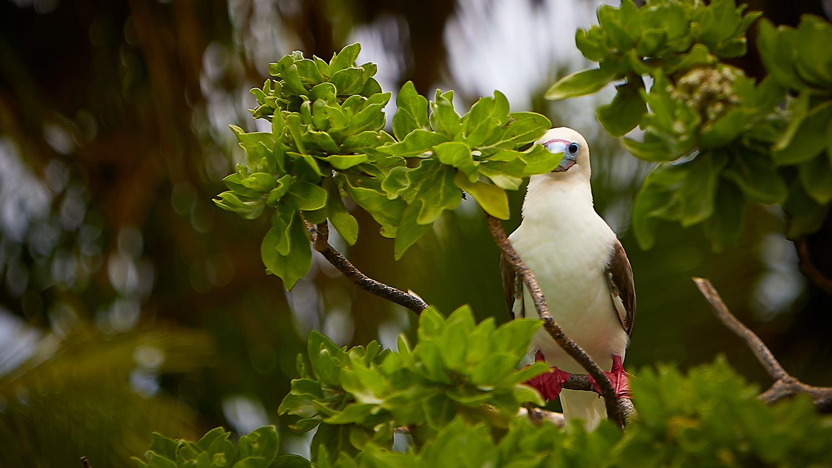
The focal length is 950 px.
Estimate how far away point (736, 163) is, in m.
1.157
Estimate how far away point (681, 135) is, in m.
1.138
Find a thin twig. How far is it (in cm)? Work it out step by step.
Position in the image: (553, 326)
Endpoints: (487, 214), (623, 426)
Size in pixels = √((623 - 487)² + (426 - 214)²) = 252 px
True size ≈ 37.0 cm
Distance = focal length × true size / size in pixels = 950 × 37.0 / 252 = 139.5 cm
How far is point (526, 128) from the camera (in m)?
1.321
